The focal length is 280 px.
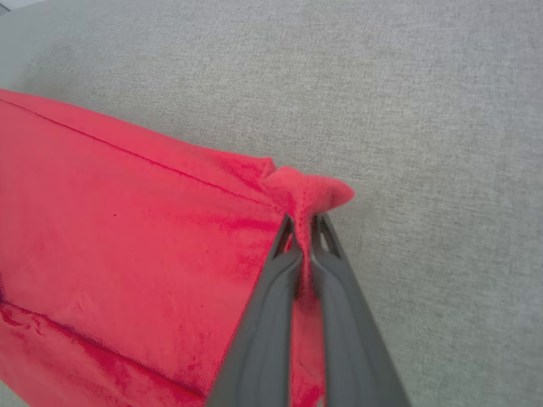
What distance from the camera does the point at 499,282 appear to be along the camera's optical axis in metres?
0.125

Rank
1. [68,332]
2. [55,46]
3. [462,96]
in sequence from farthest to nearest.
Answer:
[55,46] → [68,332] → [462,96]

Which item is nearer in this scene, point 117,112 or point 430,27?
point 430,27

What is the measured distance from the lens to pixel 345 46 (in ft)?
0.629

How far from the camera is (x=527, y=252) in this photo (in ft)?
0.405

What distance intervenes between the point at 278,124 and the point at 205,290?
118mm

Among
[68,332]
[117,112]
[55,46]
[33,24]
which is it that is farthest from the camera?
[33,24]

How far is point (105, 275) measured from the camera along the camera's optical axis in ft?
0.676

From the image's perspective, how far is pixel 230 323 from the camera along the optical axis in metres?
0.162

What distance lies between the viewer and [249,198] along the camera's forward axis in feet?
0.560

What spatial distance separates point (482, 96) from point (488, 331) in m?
0.131

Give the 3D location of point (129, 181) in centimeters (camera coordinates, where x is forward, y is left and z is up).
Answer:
(20.9, 10.1, 1.6)

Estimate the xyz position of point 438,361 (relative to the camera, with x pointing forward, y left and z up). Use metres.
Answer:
(0.128, -0.083, -0.079)

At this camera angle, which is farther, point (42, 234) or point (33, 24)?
point (33, 24)

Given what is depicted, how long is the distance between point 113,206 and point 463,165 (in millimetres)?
232

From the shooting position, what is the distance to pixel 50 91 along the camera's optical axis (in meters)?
0.307

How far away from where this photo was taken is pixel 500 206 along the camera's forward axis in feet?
0.433

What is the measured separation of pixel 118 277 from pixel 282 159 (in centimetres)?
13.9

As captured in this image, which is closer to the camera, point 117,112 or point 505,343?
point 505,343

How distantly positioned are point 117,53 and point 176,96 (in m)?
0.109

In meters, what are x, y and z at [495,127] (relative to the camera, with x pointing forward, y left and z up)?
(0.142, -0.127, 0.044)

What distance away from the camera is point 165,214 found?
19.4cm

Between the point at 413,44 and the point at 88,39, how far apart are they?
338mm
